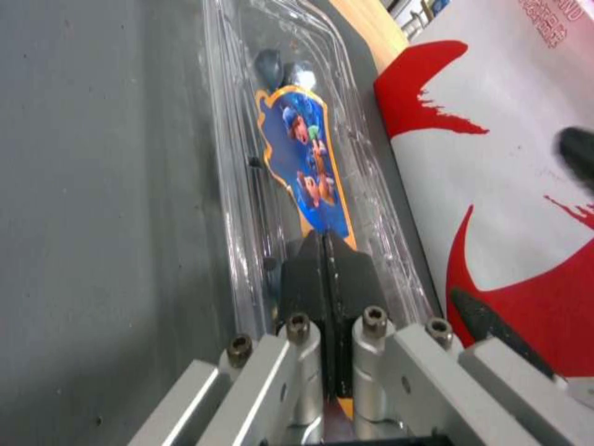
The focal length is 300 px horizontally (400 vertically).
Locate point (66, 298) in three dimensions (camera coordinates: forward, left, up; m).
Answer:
(0.084, 0.065, -0.015)

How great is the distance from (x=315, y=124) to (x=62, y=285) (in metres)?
0.134

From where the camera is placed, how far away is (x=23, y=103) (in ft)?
0.310

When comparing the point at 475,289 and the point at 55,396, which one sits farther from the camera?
the point at 475,289

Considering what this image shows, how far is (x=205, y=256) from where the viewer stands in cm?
12.3

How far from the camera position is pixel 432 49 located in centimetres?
30.2

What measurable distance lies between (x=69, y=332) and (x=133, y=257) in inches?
0.98

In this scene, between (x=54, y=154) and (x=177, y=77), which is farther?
(x=177, y=77)

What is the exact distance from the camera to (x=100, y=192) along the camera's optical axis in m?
0.101

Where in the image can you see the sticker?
(306, 160)

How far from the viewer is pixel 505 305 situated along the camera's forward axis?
0.221 metres

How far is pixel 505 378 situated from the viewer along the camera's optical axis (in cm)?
7.3

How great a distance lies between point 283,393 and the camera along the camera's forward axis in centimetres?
8.6

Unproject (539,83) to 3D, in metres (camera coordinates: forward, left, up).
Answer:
(0.222, -0.181, 0.081)

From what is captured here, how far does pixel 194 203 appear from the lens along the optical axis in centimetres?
12.7

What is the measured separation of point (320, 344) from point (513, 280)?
194mm

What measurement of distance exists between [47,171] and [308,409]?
100mm

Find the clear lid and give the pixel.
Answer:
(297, 112)

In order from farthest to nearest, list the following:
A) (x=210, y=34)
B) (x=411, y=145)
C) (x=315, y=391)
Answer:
1. (x=411, y=145)
2. (x=210, y=34)
3. (x=315, y=391)
